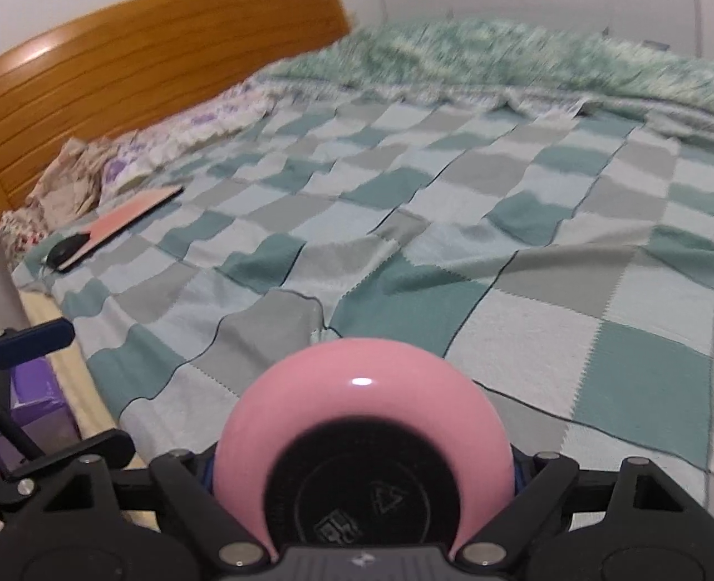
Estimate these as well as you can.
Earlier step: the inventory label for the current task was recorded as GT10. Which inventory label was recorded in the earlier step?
The recorded inventory label was GT10.
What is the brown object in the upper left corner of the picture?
A wooden headboard.
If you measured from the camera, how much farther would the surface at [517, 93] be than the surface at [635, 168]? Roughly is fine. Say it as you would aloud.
two hundred ninety-four millimetres
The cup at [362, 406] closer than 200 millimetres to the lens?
yes
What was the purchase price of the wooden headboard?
The photo cannot tell.
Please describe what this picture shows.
A black gripper holds a rounded pink object with a dark base in front of a bed covered with a checked green, grey and white cloth, with a wooden headboard behind it.
